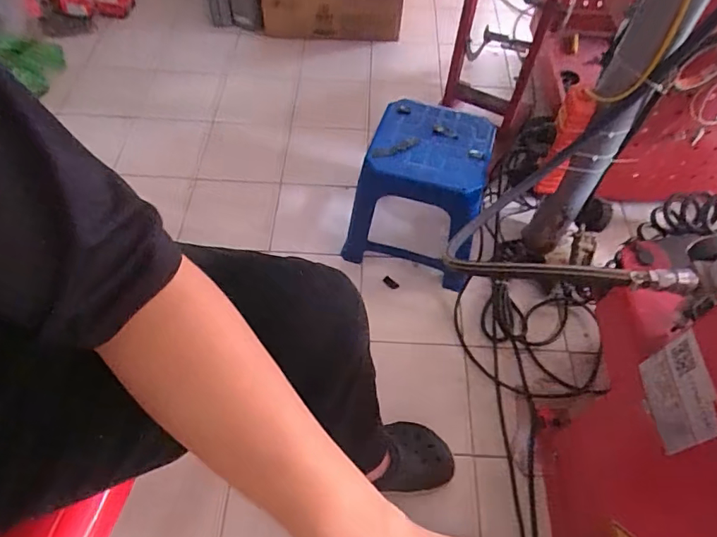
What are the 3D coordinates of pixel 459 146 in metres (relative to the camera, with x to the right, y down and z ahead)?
(0.186, -0.225, 0.919)

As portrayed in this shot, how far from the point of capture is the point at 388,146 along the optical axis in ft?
2.980

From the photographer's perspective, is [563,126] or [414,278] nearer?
[563,126]

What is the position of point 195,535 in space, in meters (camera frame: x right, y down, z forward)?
(-0.250, 0.410, 0.765)

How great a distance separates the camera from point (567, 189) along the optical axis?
3.096 feet

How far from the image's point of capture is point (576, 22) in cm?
148.3

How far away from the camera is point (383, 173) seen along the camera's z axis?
0.876 meters

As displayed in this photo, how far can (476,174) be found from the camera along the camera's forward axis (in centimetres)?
88.6

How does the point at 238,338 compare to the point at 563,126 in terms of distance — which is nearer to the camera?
the point at 238,338

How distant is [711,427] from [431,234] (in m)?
0.716

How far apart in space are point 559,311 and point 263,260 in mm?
769

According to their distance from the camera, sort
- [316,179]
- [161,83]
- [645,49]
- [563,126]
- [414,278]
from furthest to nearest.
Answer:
1. [161,83]
2. [316,179]
3. [414,278]
4. [563,126]
5. [645,49]

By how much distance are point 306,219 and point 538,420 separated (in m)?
0.702

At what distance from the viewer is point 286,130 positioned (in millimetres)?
1344

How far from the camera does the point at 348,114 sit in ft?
4.685

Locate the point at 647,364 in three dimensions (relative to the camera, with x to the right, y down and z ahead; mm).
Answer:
(319, 106, 551)

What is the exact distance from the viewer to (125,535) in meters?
0.765

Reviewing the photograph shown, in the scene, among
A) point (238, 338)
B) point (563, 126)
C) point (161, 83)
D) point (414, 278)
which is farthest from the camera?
point (161, 83)

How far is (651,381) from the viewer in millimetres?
539

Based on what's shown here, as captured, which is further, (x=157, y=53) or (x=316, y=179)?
(x=157, y=53)

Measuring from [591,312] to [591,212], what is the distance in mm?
211

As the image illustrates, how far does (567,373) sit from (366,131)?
766mm

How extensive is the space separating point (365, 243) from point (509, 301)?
0.318 meters
